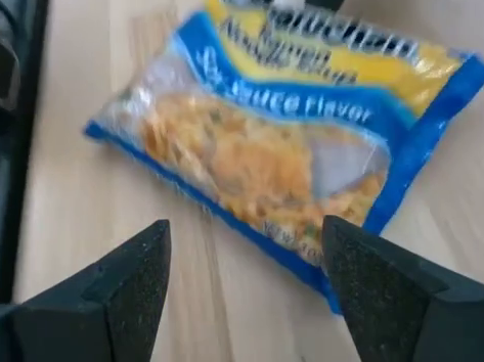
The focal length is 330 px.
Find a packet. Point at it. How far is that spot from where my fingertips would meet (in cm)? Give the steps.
Where the fingertips would meet: at (250, 234), depth ≈ 10.9 cm
Packet: at (289, 109), depth ≈ 14.9 cm
Forward = object depth - fingertip depth = 14.9 - 10.9 = 4.0 cm
Right of the fingertips ≈ 2.1 cm
Down from the fingertips ≈ -4.9 cm
Distance = sqrt(forward^2 + right^2 + down^2) = sqrt(4.0^2 + 2.1^2 + (-4.9)^2) = 6.7 cm
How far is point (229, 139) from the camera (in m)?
0.147
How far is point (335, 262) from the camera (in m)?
0.097
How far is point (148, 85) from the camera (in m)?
0.165
